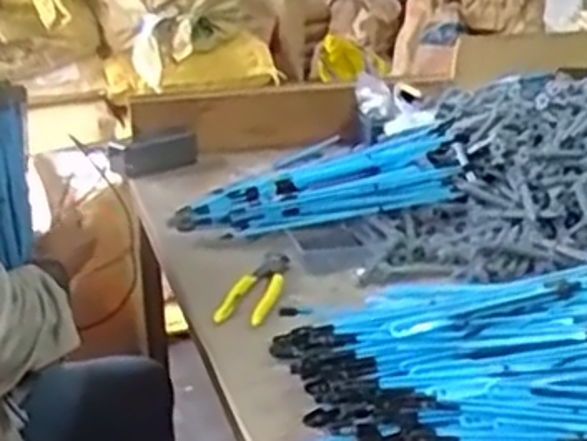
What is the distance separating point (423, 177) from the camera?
1.14 m

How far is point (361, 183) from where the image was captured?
1.13 meters

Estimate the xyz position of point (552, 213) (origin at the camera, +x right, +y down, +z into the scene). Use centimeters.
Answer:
(29.0, -0.7, 107.4)

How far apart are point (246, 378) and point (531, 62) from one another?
948 mm

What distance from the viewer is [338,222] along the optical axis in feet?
3.67

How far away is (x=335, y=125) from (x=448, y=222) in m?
0.42

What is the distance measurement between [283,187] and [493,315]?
17.65 inches

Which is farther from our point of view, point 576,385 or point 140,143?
point 140,143

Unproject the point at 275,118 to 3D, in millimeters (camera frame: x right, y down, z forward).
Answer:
(-28, -155, 1466)

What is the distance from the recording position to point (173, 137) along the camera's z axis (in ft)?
4.73

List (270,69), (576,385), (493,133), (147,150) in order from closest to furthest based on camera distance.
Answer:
(576,385)
(493,133)
(147,150)
(270,69)

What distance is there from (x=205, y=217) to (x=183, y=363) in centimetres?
138.7

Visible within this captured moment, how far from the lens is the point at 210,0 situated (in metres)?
2.36

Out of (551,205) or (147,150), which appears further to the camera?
(147,150)

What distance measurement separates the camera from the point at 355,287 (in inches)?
39.69

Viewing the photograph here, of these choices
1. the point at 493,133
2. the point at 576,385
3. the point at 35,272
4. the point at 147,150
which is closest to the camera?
the point at 576,385

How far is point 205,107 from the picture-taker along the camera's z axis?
1434 mm

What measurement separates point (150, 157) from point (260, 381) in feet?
2.28

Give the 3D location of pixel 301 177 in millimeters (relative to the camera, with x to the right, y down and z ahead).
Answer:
(10, -52, 1148)

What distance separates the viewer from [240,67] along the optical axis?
2441 mm

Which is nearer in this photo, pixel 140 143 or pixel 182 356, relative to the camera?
pixel 140 143

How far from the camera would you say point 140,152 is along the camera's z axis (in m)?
1.43

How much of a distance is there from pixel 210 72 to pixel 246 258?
1428 millimetres
